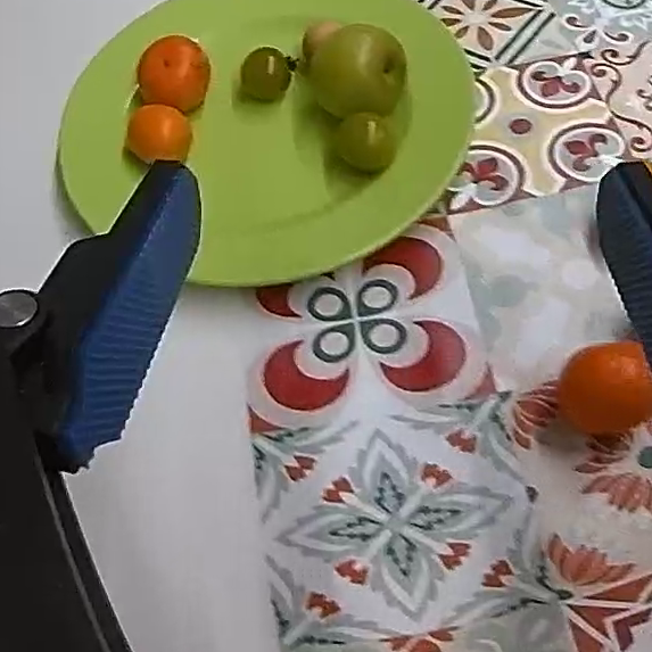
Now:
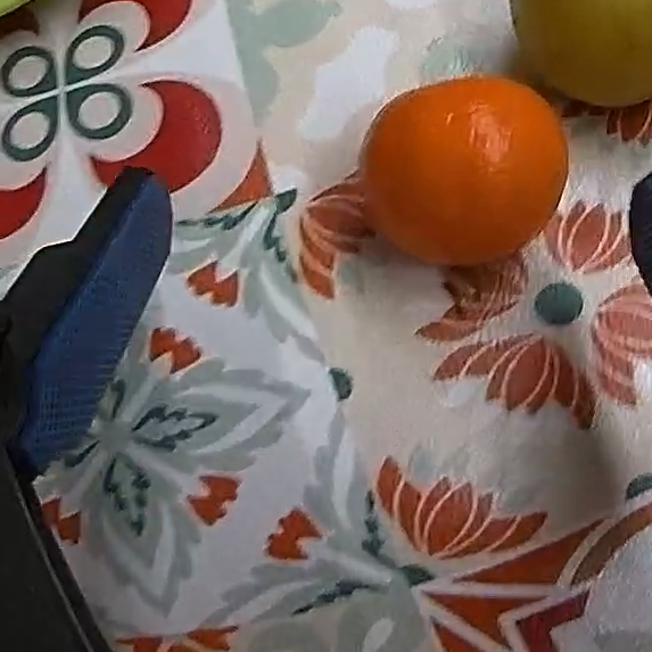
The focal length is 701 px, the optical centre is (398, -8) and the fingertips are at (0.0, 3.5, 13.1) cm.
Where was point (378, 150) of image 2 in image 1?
[566, 375]
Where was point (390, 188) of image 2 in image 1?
[569, 393]
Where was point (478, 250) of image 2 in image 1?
[610, 427]
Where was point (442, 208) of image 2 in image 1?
[595, 404]
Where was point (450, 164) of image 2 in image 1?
[603, 382]
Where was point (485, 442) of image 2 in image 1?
[605, 526]
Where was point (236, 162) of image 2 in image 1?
[475, 373]
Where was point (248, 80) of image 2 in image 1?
[481, 325]
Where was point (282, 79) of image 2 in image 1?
[502, 326]
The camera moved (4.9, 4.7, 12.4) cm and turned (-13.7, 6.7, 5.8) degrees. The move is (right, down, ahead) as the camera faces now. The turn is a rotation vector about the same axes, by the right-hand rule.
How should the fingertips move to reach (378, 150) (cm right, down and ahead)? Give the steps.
Match in image 1: (566, 375)
Lens distortion: too large to triangulate
Estimated depth ≈ 12.5 cm
Right of the camera = (x - centre x) · depth / focal length = (378 - 398) · 12.5 / 701 = -0.4 cm
Down from the camera = (y - centre y) · depth / focal length = (150 - (-8)) · 12.5 / 701 = 2.8 cm
Offset = (right, down, depth) - fingertips = (-0.4, 2.8, 12.5) - (0.0, 3.5, 13.1) = (-0.4, -0.7, -0.6) cm
Between the fingers? yes
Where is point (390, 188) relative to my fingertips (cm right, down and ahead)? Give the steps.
Match in image 1: (569, 393)
Lens distortion: too large to triangulate
Estimated depth ≈ 12.1 cm
Right of the camera = (x - centre x) · depth / focal length = (390 - 398) · 12.1 / 701 = -0.1 cm
Down from the camera = (y - centre y) · depth / focal length = (188 - (-8)) · 12.1 / 701 = 3.4 cm
Offset = (right, down, depth) - fingertips = (-0.1, 3.4, 12.1) - (0.0, 3.5, 13.1) = (-0.1, -0.1, -1.0) cm
Between the fingers? yes
